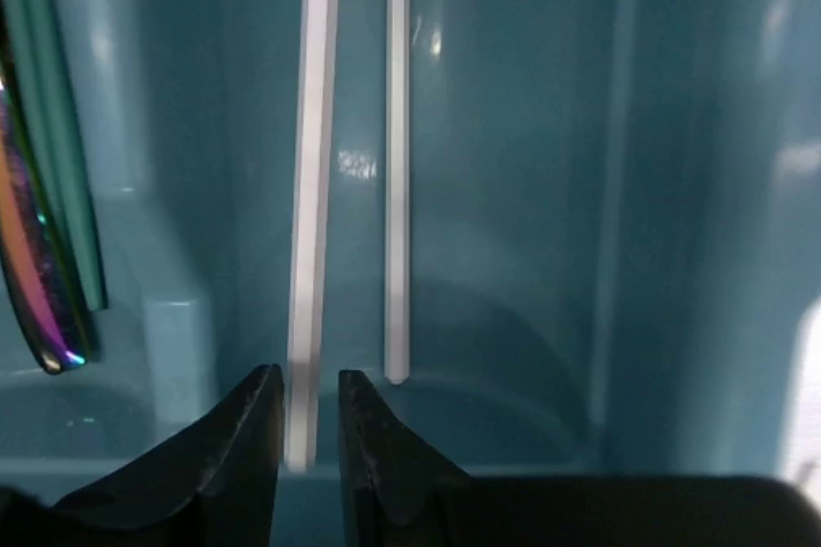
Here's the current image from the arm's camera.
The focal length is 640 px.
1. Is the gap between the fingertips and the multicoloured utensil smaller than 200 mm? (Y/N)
Y
